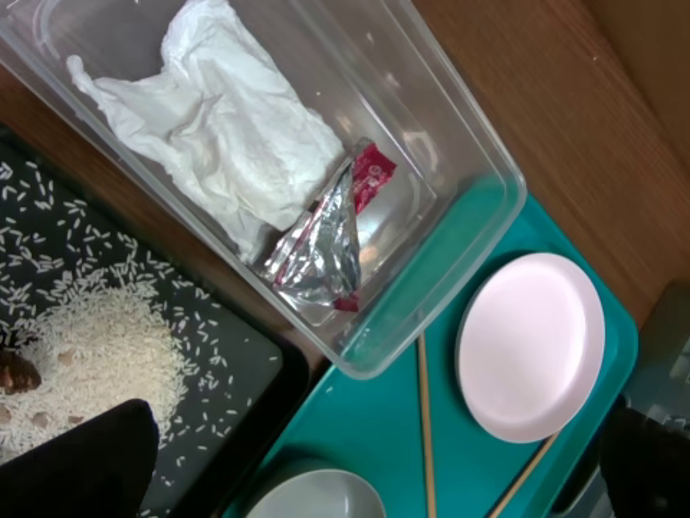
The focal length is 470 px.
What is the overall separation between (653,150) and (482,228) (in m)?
0.331

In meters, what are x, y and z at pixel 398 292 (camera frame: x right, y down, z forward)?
(0.045, 0.028, 0.384)

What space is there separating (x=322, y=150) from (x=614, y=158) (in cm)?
35.3

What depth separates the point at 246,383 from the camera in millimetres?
361

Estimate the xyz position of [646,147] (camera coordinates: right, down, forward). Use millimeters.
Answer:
(350, -129, 513)

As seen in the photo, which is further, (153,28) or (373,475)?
(373,475)

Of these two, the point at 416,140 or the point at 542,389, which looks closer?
the point at 416,140

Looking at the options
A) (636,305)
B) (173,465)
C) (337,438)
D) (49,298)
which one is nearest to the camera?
(49,298)

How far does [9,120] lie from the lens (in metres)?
0.303

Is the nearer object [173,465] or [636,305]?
[173,465]

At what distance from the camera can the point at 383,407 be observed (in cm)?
40.6

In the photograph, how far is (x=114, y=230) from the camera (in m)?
0.325

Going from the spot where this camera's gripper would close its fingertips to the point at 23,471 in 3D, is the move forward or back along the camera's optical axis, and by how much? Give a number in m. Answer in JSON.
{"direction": "back", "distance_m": 0.028}

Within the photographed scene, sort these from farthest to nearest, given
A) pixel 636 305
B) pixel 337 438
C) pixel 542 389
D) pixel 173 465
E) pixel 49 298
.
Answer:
pixel 636 305, pixel 542 389, pixel 337 438, pixel 173 465, pixel 49 298

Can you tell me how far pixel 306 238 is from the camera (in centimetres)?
33.4

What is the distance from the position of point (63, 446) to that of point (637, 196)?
591 millimetres

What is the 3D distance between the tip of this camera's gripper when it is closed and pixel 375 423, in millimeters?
329

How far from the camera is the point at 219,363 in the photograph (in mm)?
353

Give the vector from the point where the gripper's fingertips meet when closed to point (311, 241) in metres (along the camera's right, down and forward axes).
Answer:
(-0.030, -0.047, 0.240)

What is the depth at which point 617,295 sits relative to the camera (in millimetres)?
510

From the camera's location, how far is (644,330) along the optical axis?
0.524m

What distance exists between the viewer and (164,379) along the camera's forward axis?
0.340 metres

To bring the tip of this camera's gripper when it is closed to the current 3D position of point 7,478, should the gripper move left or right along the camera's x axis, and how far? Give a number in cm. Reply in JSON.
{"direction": "left", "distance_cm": 5.1}

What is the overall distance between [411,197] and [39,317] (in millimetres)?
283

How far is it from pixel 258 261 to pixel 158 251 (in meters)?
0.068

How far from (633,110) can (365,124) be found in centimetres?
33.4

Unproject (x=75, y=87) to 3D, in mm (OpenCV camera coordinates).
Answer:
(-170, -109, 309)
